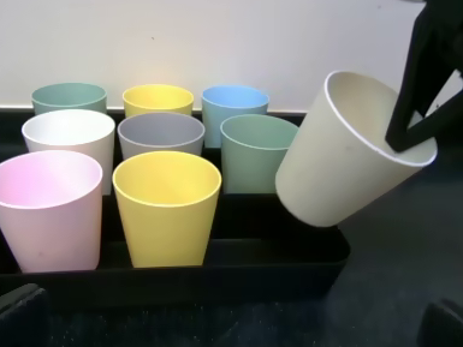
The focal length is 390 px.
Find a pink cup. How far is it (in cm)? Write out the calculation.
Location: (42, 189)
Opposite edges: (42, 151), (42, 271)
Size in the image = 271 − 151 = 120 px
Real size ≈ 9.1 cm
Depth = focal length × real size ÷ size in the image = 390 × 9.1 ÷ 120 = 29.6 cm
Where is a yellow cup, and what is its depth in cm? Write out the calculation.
Location: (167, 181)
Opposite edges: (167, 151), (167, 265)
Size in the image = 265 − 151 = 114 px
Real size ≈ 9.2 cm
Depth = focal length × real size ÷ size in the image = 390 × 9.2 ÷ 114 = 31.5 cm
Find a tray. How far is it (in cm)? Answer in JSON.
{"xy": [279, 274], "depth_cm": 29.2}
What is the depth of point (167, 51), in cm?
47.4
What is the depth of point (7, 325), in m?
0.08
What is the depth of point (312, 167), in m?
0.25
